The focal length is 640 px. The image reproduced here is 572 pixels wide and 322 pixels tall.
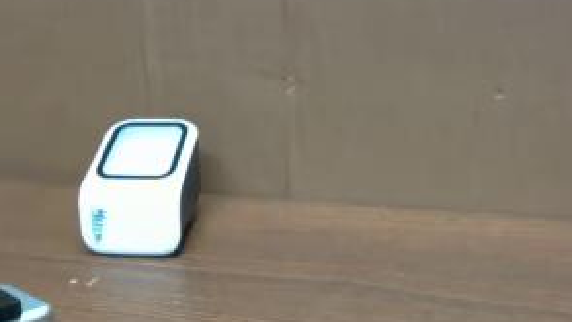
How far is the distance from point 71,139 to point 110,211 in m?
0.21

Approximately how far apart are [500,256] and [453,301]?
0.09m

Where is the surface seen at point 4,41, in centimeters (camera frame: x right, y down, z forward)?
(-30.4, -12.7, 69.1)

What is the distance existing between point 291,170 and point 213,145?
8.6cm

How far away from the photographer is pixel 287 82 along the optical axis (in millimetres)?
621

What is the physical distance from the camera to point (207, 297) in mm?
479

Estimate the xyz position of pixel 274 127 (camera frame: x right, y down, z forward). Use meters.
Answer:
(-0.012, -0.032, 0.639)

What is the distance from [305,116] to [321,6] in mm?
103

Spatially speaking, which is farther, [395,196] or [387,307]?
[395,196]

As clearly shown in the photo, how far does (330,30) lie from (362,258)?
0.693 ft

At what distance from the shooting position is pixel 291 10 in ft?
1.96

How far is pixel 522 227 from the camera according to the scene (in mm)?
582

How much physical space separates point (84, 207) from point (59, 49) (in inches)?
8.68

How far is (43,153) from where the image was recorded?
0.73 m

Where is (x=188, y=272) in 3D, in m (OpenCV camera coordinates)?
(-0.081, 0.093, 0.517)

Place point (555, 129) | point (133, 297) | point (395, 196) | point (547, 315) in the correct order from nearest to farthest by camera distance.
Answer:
point (547, 315), point (133, 297), point (555, 129), point (395, 196)

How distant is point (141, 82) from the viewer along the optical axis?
66.3 cm

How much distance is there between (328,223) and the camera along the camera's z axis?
1.959 ft

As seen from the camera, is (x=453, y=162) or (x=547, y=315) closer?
(x=547, y=315)

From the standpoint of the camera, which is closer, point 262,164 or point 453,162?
point 453,162

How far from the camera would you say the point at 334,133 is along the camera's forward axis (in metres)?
0.62

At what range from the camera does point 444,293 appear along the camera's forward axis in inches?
18.71

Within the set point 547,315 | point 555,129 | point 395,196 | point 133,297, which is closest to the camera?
point 547,315
